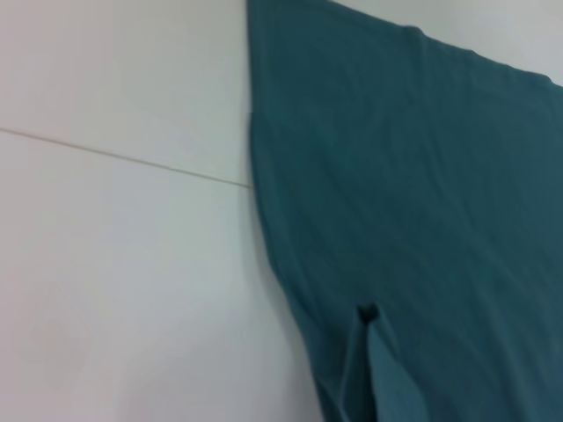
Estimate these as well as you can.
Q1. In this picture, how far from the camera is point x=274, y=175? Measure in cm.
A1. 37.2 centimeters

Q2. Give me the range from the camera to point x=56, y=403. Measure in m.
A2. 0.236 meters

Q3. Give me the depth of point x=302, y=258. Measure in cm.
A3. 33.5 centimeters

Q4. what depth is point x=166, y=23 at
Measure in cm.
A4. 43.2 centimeters

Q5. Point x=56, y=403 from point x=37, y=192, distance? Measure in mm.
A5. 117 millimeters

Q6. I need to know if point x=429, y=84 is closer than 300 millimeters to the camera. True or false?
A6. False

